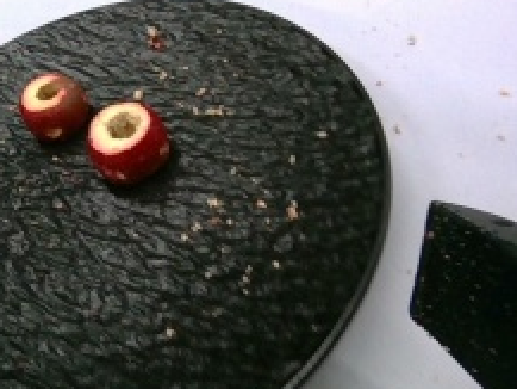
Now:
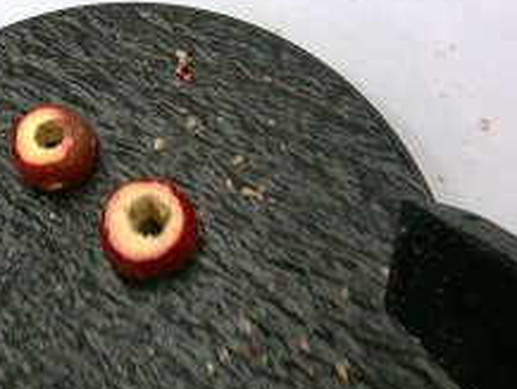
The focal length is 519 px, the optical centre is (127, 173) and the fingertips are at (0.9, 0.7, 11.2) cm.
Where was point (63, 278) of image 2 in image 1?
[63, 199]
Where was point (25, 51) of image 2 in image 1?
[32, 50]
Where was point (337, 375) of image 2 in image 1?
[287, 215]
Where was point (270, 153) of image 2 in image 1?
[228, 84]
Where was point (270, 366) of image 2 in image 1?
[233, 227]
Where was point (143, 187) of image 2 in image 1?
[119, 107]
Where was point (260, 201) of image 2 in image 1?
[221, 117]
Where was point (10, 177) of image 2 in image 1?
[23, 140]
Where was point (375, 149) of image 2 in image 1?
[316, 66]
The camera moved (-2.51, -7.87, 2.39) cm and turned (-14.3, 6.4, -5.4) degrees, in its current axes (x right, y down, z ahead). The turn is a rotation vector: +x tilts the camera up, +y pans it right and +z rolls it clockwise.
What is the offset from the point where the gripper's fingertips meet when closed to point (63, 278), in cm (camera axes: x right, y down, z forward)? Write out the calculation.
In image 1: (63, 199)
Lens distortion: small
Corrected for the turn = (63, 199) rotated by (14.3, -6.4, 5.4) degrees = (5, 58)
Disparity in y = 58 − 278 = -220 px
Pixels from centre = 58 − 173 = -115 px
Depth = (focal length × move down − pixels from centre × move ahead) / disparity = (519 × (-7.87) − (-115) × 2.39) / (-220) = (-4084.53 − (-274.85)) / (-220) = -3809.68 / (-220) = 17.3 cm
Right of the camera = (x − centre x) × depth / focal length = (63 − 127) × 17.3 / 519 = -2.1 cm
Down from the camera = (y − centre y) × depth / focal length = (278 − 173) × 17.3 / 519 = 3.5 cm
Offset = (right, down, depth) − fingertips = (-2.1, 3.5, 17.3) − (0.9, 0.7, 11.2) = (-3.0, 2.8, 6.1) cm
Between the fingers? no
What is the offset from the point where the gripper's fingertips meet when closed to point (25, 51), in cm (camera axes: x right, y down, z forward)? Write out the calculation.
In image 1: (32, 50)
Lens distortion: small
Corrected for the turn = (32, 50) rotated by (14.3, -6.4, 5.4) degrees = (-22, -117)
Disparity in y = -117 − 51 = -168 px
Pixels from centre = -117 − 173 = -290 px
Depth = (focal length × move down − pixels from centre × move ahead) / disparity = (519 × (-7.87) − (-290) × 2.39) / (-168) = (-4084.53 − (-693.1)) / (-168) = -3391.43 / (-168) = 20.2 cm
Right of the camera = (x − centre x) × depth / focal length = (25 − 127) × 20.2 / 519 = -4.0 cm
Down from the camera = (y − centre y) × depth / focal length = (51 − 173) × 20.2 / 519 = -4.7 cm
Offset = (right, down, depth) − fingertips = (-4.0, -4.7, 20.2) − (0.9, 0.7, 11.2) = (-4.9, -5.4, 9.0) cm
Between the fingers? no
